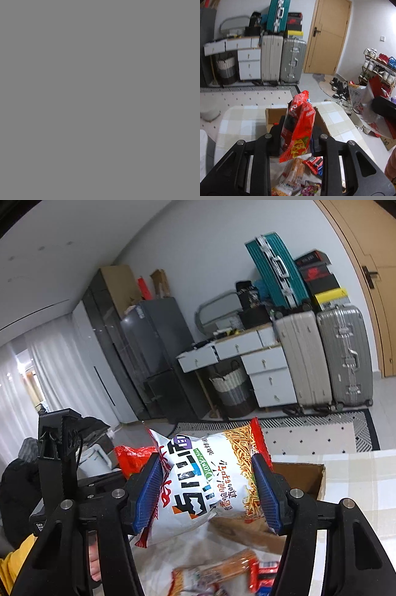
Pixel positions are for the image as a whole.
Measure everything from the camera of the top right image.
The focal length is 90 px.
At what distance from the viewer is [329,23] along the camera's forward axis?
1569 millimetres

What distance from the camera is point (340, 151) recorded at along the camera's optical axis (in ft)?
0.23

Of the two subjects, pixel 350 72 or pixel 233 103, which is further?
pixel 350 72

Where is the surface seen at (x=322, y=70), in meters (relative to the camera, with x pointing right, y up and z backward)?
(0.678, 0.745, -2.400)

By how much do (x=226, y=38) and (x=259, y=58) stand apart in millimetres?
717

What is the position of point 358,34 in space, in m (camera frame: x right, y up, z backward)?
(1.507, 1.534, -1.518)

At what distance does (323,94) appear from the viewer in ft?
5.22

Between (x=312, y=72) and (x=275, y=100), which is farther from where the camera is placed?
(x=312, y=72)

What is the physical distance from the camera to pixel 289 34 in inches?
47.45

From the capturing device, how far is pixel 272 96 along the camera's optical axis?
50.22 inches

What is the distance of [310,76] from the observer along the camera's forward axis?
2.12m

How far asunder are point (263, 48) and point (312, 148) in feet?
4.53

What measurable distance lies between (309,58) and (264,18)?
1386 millimetres

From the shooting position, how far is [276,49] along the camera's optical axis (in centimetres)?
118.8

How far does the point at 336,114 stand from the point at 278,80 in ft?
4.07

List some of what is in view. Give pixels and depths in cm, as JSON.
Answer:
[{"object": "red bag", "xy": [299, 126], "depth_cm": 7.8}, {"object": "table", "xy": [242, 120], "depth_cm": 38.4}, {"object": "box", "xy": [275, 116], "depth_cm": 35.5}, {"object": "loose snacks", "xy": [297, 173], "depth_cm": 22.0}]

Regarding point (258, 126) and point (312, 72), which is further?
point (312, 72)

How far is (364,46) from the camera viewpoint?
4.815ft
